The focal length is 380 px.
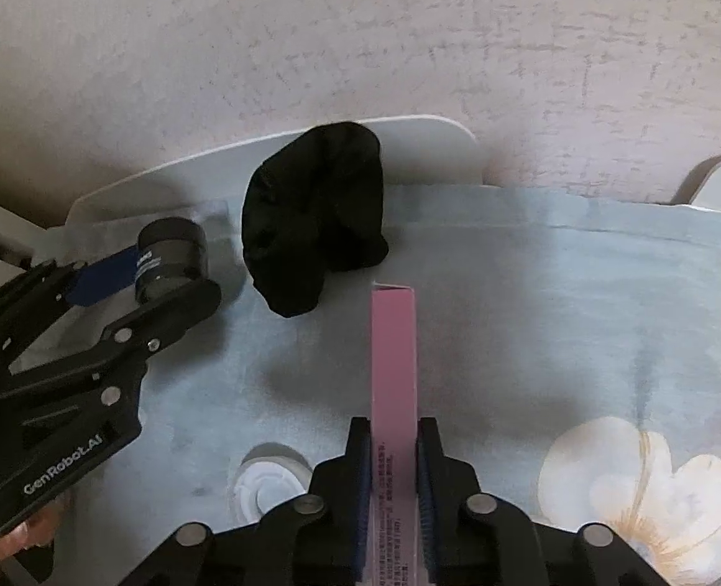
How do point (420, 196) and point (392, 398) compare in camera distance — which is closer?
point (392, 398)

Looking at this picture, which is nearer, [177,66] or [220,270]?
[177,66]

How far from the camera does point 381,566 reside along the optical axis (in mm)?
88

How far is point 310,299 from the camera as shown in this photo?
0.154 m

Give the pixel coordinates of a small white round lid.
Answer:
(266, 485)

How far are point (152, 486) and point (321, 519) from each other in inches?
5.88

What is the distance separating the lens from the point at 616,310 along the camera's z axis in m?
0.121

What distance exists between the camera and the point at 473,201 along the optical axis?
0.497 ft

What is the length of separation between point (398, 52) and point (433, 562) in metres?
0.135

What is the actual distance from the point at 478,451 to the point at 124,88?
201 mm

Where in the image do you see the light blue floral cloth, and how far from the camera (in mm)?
(639, 314), 118 mm

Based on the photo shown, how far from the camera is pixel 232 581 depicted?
59 millimetres

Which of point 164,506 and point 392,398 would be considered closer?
point 392,398

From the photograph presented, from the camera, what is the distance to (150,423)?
175mm

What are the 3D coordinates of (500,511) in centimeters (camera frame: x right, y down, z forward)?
(2.9, 4.6, 6.8)

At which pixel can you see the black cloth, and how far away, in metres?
(316, 224), 0.137 metres

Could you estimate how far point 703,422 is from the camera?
95 mm

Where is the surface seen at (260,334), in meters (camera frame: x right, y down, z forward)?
(-0.045, 0.018, 0.167)

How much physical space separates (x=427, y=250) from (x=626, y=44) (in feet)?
0.357

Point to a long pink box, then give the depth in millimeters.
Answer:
(394, 358), 115 millimeters

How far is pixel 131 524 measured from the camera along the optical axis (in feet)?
0.531
